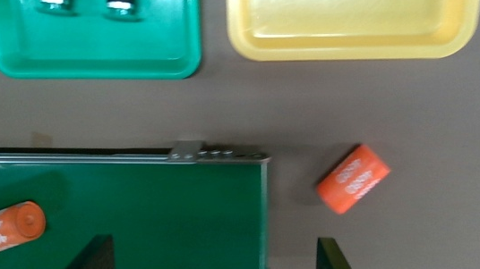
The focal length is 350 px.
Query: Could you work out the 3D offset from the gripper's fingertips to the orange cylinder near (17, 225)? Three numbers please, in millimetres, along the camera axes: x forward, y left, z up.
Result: (222, 241, -59)
